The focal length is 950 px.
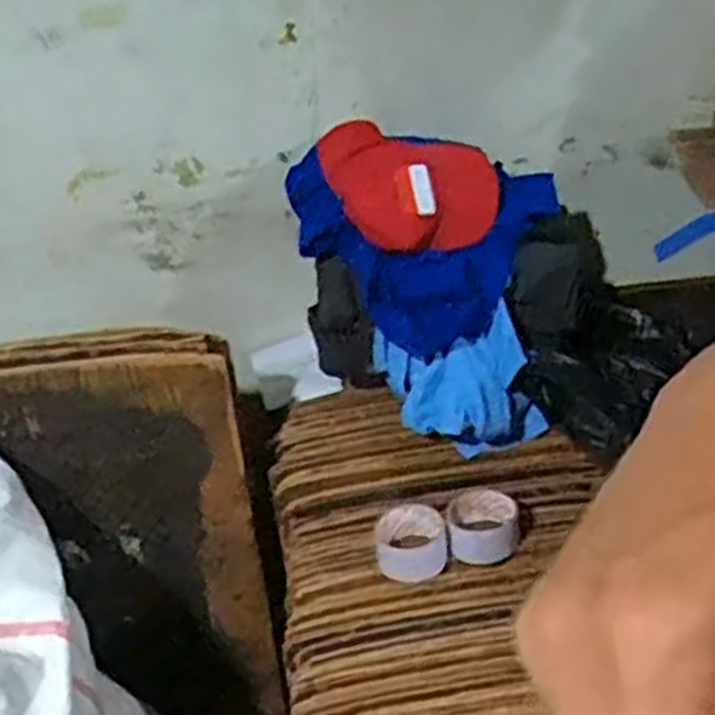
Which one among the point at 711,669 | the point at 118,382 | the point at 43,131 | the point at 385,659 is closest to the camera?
the point at 711,669

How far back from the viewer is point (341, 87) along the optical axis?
1371 mm

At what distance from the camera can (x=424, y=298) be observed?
1291 mm

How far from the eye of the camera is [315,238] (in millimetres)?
1340

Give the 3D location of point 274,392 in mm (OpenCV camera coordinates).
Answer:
(-131, 54, 1518)

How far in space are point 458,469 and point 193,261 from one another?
52.6cm

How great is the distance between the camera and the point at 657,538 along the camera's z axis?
7.79 inches

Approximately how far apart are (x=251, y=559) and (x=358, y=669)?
354 millimetres

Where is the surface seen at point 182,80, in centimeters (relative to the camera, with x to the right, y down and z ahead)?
(-25.2, -39.9, 136.2)

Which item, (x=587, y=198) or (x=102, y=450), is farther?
(x=587, y=198)

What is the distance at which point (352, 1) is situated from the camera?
4.303 feet

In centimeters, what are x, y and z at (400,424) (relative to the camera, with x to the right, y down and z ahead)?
(5.9, 9.2, 131.1)

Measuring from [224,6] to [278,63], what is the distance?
10.6 centimetres

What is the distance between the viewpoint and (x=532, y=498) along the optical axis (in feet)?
3.999

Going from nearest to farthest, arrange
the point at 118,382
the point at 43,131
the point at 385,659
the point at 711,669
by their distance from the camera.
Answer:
1. the point at 711,669
2. the point at 385,659
3. the point at 118,382
4. the point at 43,131

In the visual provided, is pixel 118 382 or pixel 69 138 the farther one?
pixel 69 138

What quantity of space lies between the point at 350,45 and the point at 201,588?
2.634 feet

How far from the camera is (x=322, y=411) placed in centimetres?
139.8

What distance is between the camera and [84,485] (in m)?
1.293

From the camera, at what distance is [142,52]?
134.4cm

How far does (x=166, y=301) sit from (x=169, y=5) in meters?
0.444

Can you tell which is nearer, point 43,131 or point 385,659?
point 385,659

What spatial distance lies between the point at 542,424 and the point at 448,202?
1.093 ft
